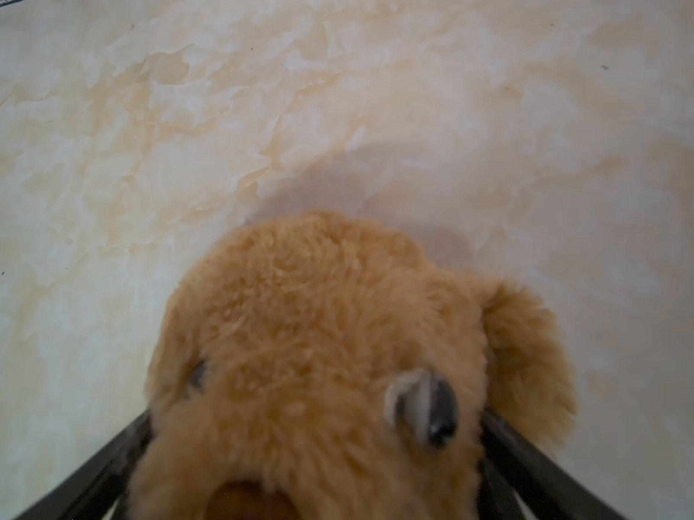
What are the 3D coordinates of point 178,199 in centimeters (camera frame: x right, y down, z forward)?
(-10.2, -3.4, 16.3)

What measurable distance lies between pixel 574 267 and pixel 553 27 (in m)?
0.127

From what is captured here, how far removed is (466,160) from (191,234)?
156 millimetres

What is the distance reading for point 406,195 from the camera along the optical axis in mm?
158

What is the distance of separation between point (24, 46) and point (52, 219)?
0.152 metres

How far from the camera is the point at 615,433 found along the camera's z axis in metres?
0.135

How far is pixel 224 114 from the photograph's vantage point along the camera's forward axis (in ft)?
0.566

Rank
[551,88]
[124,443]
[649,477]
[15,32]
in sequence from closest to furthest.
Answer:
1. [124,443]
2. [649,477]
3. [551,88]
4. [15,32]

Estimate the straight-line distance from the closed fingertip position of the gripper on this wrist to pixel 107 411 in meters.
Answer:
0.126

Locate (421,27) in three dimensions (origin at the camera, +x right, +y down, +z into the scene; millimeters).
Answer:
(44, -132, 177)

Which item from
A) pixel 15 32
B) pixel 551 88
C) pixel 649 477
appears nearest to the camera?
pixel 649 477

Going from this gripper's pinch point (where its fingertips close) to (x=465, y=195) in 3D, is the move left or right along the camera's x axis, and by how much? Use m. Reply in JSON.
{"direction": "right", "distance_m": 0.072}

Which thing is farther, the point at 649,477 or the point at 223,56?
the point at 223,56

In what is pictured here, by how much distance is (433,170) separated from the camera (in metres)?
0.159

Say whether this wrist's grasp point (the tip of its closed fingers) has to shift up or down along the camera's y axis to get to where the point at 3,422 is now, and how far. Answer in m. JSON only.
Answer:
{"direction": "down", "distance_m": 0.038}

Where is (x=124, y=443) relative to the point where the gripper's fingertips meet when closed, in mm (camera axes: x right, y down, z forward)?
(-45, -2, -25)

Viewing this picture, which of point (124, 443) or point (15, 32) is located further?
point (15, 32)

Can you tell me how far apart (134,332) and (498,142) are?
0.714 ft

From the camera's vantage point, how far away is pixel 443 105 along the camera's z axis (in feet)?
0.545

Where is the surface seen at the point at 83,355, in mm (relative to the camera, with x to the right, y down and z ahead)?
(-147, 50, 148)

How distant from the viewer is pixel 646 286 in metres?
0.145

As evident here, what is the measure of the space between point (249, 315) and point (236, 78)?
0.169 m

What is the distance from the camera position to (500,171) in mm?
158

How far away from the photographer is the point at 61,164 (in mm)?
172

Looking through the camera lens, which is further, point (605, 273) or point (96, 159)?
point (96, 159)

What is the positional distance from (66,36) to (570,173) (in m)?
0.348

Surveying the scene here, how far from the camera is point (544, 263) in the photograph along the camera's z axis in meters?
0.149
